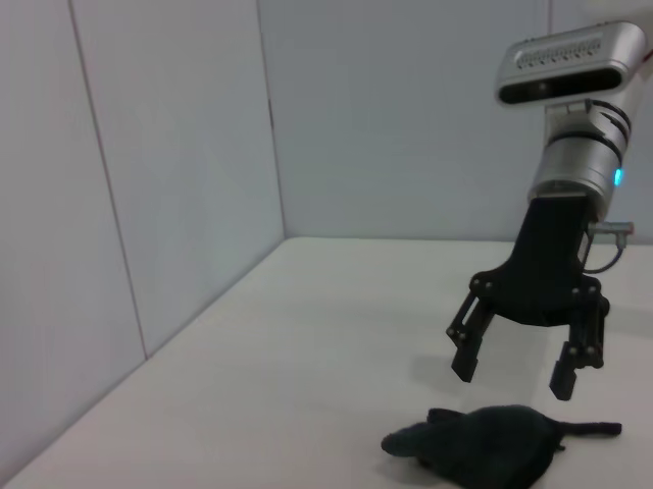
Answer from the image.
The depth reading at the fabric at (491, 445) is 45.6 centimeters.
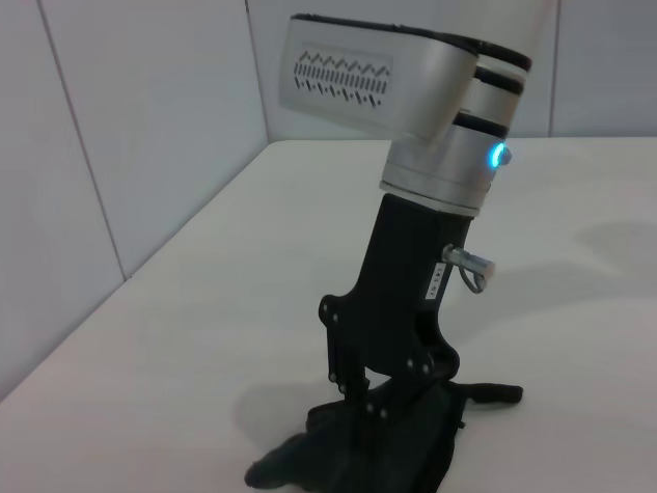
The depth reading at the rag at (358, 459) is 35.0 centimeters.
